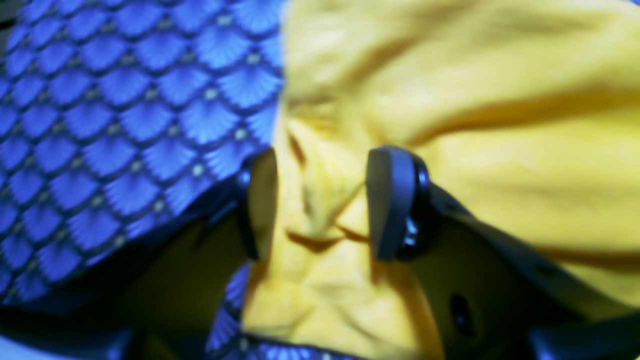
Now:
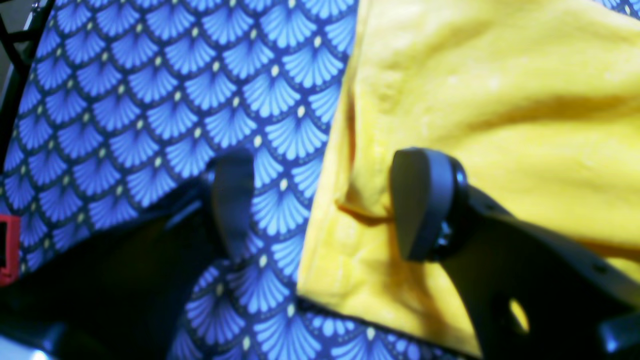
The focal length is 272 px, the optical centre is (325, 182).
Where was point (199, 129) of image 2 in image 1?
[137, 162]
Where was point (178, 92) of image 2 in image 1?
[112, 125]
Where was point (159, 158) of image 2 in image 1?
[97, 197]
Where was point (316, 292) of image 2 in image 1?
[261, 328]
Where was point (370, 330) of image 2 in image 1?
[325, 356]
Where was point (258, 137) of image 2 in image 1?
[197, 166]
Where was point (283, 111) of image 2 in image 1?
[221, 136]
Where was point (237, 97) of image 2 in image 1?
[173, 125]
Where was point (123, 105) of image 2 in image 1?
[60, 144]
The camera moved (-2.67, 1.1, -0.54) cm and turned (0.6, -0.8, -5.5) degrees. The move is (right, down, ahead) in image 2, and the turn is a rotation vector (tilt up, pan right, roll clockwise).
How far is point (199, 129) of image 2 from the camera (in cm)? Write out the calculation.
In image 1: (137, 162)
Lens distortion: small
Without the rotation = (137, 162) rotated by (-0.6, 0.8, 5.5) degrees = (145, 147)
Shift in x = 145 − 199 = -54 px
Pixels from centre = 145 − 325 = -180 px
Depth = (focal length × move right − pixels from centre × move ahead) / shift = (272 × (-2.67) − (-180) × (-0.54)) / (-54) = (-726.24 − 97.2) / (-54) = -823.44 / (-54) = 15.2 cm
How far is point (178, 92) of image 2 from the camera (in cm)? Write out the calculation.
In image 1: (112, 125)
Lens distortion: small
Without the rotation = (112, 125) rotated by (-0.6, 0.8, 5.5) degrees = (125, 109)
Shift in x = 125 − 178 = -53 px
Pixels from centre = 125 − 325 = -200 px
Depth = (focal length × move right − pixels from centre × move ahead) / shift = (272 × (-2.67) − (-200) × (-0.54)) / (-53) = (-726.24 − 108) / (-53) = -834.24 / (-53) = 15.7 cm
